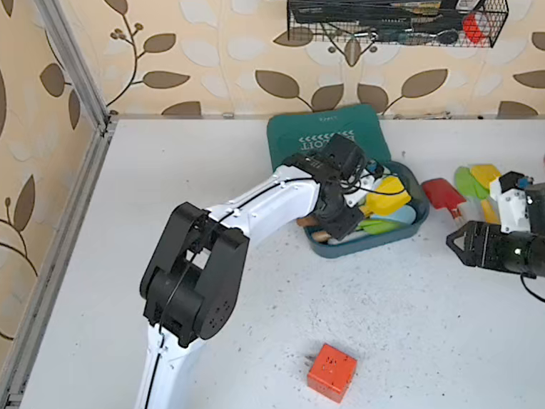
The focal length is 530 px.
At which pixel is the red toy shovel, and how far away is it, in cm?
(439, 190), 109.5 cm
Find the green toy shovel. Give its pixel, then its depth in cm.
(463, 175), 112.1 cm
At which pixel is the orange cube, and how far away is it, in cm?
(332, 374), 80.9 cm
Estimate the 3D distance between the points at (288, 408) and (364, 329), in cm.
18.1
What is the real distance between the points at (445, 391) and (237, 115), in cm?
75.7
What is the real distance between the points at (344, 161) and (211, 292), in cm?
33.0
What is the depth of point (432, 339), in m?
0.901
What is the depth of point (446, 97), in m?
1.218
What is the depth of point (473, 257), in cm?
76.9
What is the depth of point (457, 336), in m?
0.904
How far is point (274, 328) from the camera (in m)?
0.917
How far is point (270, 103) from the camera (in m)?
1.231
